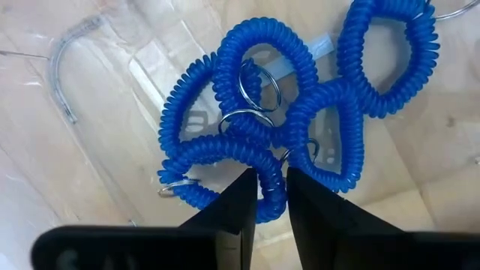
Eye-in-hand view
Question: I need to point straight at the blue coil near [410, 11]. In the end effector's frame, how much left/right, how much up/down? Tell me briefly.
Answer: Go 6.1 centimetres to the right and 7.1 centimetres up.

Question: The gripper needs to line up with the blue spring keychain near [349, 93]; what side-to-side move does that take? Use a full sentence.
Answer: Compared with the fingertips, the blue spring keychain near [349, 93] sits off to the side by 3.6 centimetres to the right.

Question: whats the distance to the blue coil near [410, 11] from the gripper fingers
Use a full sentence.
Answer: The distance from the fingertips to the blue coil near [410, 11] is 9.5 centimetres.

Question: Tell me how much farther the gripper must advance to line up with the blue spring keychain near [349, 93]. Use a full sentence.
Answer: The approach-axis offset between the TCP and the blue spring keychain near [349, 93] is 0.9 centimetres.

